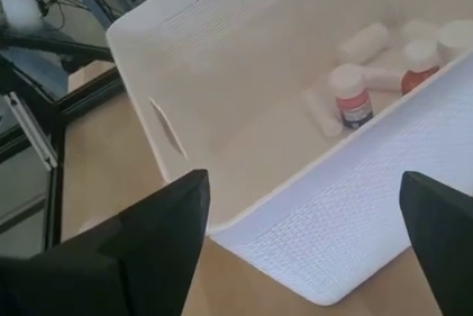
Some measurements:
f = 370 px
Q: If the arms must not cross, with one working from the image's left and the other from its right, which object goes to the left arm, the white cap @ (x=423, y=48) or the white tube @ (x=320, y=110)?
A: The white tube.
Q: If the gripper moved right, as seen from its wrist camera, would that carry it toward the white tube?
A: Yes.
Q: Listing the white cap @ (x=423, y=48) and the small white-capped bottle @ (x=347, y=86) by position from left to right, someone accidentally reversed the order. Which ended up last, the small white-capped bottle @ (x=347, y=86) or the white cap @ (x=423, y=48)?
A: The small white-capped bottle.
